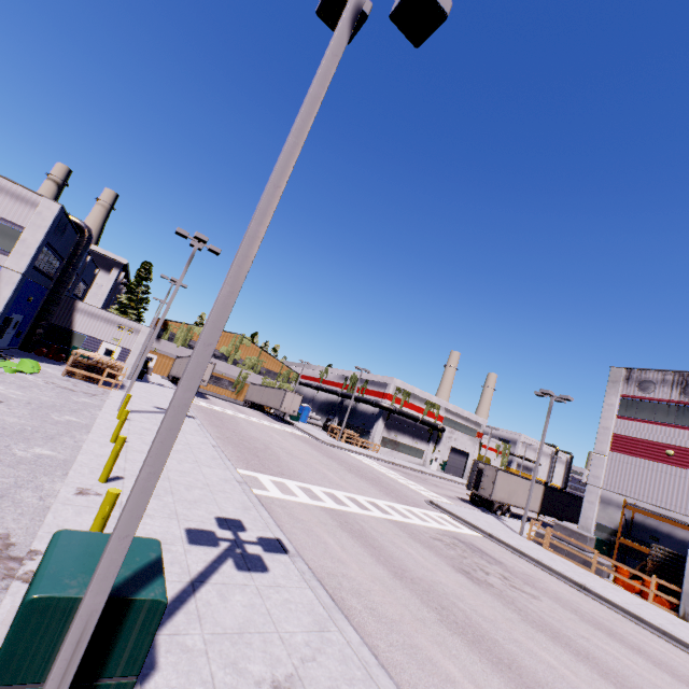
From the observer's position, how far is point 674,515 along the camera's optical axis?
2328 cm

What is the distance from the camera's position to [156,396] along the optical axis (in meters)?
26.6

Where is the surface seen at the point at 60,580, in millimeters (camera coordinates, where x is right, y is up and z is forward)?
(-2967, -2472, 3604)

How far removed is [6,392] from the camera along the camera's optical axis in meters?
14.1

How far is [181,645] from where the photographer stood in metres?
4.72

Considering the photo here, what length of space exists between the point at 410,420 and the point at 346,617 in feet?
155

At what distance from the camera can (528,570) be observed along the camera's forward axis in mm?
16141

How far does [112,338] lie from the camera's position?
1199 inches

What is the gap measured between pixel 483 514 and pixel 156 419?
79.9 feet

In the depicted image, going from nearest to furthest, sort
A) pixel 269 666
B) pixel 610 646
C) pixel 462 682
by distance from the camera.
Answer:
pixel 269 666
pixel 462 682
pixel 610 646

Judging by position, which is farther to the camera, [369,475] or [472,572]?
[369,475]

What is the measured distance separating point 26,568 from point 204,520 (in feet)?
12.9

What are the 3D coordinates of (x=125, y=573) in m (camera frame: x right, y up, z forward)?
(-2.58, -2.70, 4.06)

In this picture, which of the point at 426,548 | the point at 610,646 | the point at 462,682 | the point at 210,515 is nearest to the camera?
the point at 462,682

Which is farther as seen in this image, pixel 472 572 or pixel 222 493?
pixel 472 572

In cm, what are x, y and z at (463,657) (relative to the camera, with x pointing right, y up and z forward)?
(253, -664, 731)

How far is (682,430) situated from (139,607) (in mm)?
33730

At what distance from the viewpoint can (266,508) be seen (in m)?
11.7

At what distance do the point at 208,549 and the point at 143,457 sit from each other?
5.95 meters

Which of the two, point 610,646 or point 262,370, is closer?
point 610,646

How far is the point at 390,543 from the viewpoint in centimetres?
1295

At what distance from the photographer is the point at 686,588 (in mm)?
16281

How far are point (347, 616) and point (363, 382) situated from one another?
164 feet
